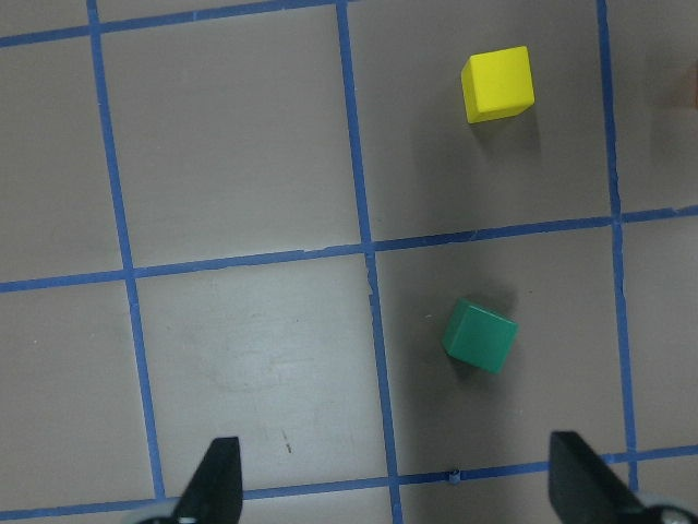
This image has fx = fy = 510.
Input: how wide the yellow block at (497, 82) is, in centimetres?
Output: 6.0 centimetres
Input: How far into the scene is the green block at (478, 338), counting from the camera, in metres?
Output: 0.457 metres
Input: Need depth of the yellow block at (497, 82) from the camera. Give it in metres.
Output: 0.439 metres
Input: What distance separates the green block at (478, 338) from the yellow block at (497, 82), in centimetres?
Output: 22.6 centimetres
